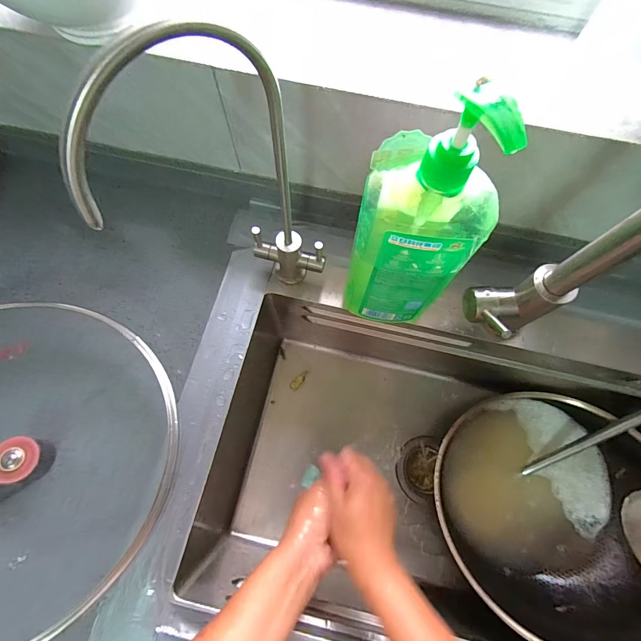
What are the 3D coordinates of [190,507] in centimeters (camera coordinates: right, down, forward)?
(-14.4, 20.7, 38.0)

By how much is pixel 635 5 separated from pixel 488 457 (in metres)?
0.573

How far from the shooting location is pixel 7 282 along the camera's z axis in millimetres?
460

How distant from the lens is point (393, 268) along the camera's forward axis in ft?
1.035

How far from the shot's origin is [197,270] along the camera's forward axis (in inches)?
18.72

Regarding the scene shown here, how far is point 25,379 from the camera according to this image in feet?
1.375

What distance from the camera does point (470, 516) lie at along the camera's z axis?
55.3cm

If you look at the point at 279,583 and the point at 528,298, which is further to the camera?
the point at 528,298

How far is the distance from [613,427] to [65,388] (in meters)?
0.761

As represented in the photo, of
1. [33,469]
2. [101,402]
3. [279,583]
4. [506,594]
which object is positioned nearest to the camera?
[279,583]

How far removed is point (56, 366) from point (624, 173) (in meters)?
0.664

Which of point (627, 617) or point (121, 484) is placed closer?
point (121, 484)

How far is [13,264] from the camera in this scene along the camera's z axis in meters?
0.465

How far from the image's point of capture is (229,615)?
0.298 m

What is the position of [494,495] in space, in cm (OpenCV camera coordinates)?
(28.1, 28.2, 55.3)

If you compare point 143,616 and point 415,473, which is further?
point 415,473

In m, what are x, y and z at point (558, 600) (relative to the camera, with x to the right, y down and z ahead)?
(0.332, 0.390, 0.478)

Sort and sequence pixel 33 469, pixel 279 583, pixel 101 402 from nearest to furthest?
pixel 279 583 < pixel 33 469 < pixel 101 402

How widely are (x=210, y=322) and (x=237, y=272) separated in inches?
3.06

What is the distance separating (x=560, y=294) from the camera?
13.53 inches

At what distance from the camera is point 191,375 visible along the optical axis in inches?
16.61

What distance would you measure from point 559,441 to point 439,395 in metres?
0.194

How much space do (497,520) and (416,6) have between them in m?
0.701
